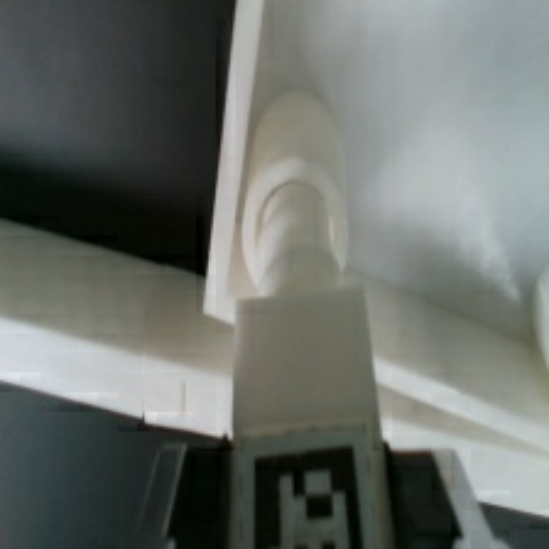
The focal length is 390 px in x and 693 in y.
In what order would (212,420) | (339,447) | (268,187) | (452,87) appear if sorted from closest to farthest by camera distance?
(339,447)
(268,187)
(452,87)
(212,420)

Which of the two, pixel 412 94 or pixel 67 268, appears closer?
pixel 412 94

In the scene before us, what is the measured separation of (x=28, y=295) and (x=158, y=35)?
73 millimetres

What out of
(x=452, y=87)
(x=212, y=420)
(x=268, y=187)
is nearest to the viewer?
(x=268, y=187)

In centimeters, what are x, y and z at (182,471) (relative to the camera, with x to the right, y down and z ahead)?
(-1.8, 2.2, 7.4)

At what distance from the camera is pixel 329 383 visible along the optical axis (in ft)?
0.244

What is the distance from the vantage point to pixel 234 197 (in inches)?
4.61

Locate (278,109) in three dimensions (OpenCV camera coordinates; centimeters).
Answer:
(0.0, -3.0, 12.7)

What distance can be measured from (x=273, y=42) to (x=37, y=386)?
0.114m

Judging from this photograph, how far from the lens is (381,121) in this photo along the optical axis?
0.439ft

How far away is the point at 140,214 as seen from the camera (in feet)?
0.513

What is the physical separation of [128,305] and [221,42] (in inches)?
2.66

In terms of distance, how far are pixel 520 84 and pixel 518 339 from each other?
2.62 inches

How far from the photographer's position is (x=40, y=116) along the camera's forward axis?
5.63 inches

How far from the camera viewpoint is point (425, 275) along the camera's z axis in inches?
6.15

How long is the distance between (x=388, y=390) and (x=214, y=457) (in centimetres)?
9.6

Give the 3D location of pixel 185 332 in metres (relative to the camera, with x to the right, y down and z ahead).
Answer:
(-0.036, 0.014, 0.150)

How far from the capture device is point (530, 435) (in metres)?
0.151

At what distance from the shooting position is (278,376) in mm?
76

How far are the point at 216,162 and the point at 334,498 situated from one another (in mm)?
96

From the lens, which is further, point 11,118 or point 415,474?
point 11,118

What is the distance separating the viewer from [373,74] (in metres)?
0.128

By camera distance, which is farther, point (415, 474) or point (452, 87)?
point (452, 87)
